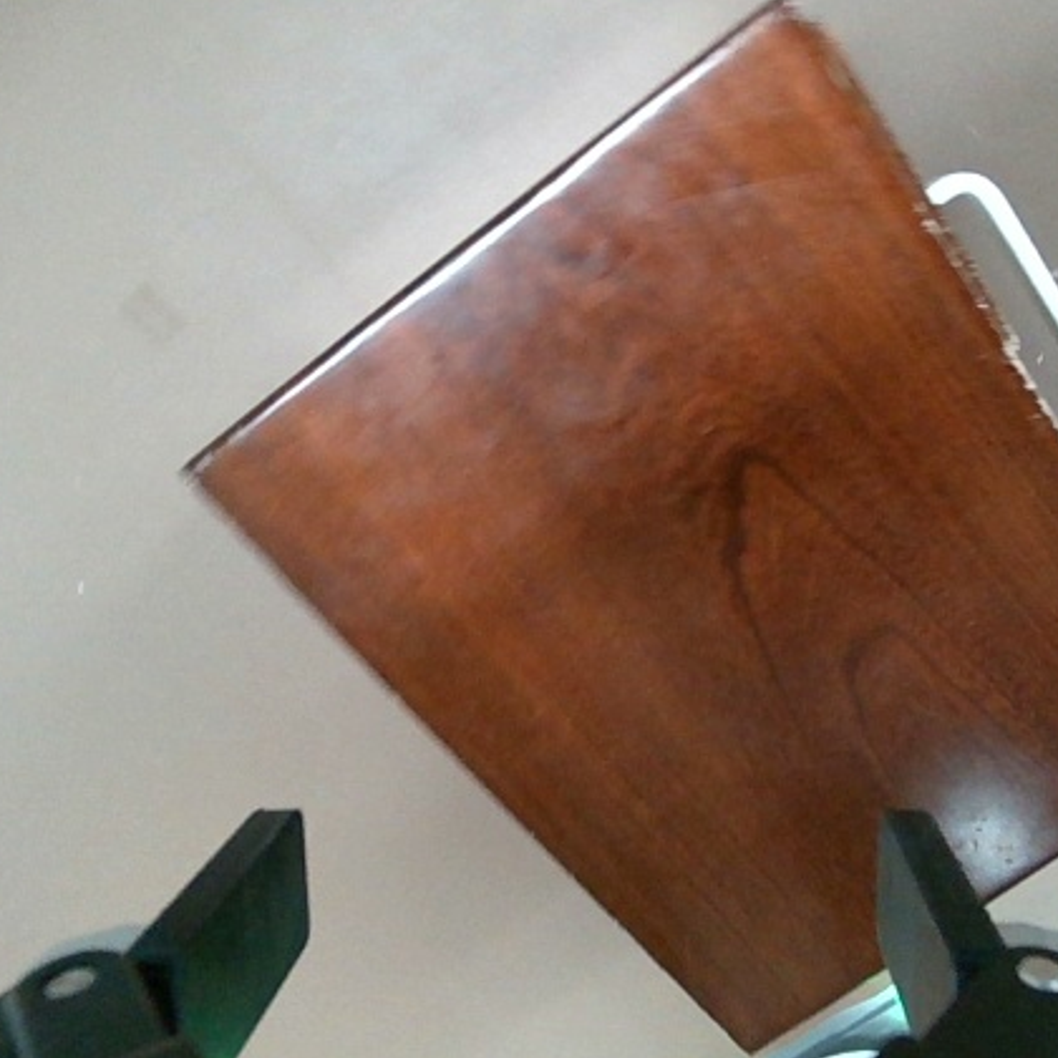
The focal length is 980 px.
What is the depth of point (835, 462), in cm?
35.1
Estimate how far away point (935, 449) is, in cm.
35.2
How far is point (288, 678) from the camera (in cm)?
58.5
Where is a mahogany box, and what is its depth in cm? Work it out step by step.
Pixel: (721, 583)
Edge pixels: (481, 780), (1013, 362)
Size in the image = √((1013 − 481)² + (780 − 362)²) = 677 px
True size ≈ 25.2 cm
Distance = focal length × true size ÷ size in the image = 980 × 25.2 ÷ 677 = 36.5 cm
